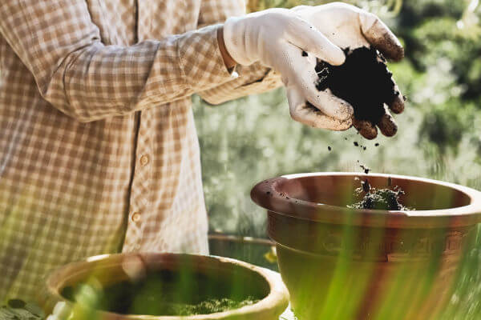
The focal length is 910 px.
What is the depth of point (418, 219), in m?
0.93
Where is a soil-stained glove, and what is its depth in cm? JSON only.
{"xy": [291, 62], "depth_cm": 101.3}
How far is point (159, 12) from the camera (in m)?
1.28
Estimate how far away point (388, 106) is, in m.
1.08
